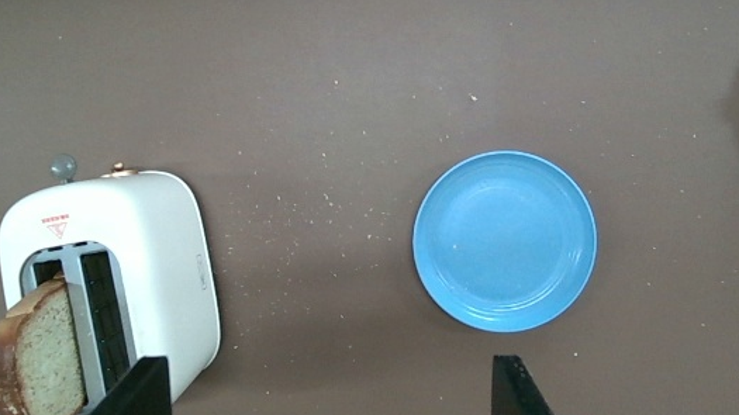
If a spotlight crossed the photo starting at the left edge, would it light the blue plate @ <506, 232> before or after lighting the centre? After
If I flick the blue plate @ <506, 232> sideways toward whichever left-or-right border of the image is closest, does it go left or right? Right
